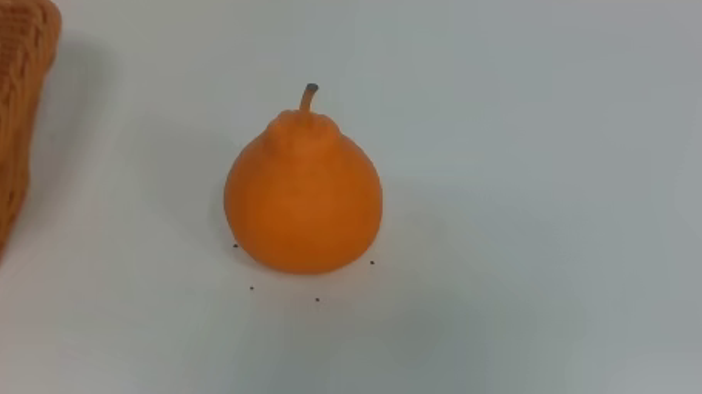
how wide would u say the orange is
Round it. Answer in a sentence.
My estimate is 8 cm.
